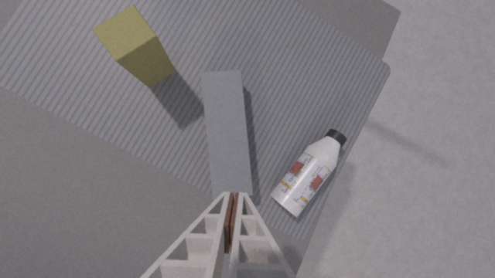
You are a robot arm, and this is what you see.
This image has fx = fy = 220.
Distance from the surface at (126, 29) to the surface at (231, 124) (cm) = 15.2
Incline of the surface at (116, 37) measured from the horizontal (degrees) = 0
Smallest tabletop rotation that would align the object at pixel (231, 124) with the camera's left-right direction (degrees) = 84
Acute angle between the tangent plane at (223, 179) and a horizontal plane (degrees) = 0
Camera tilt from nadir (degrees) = 9
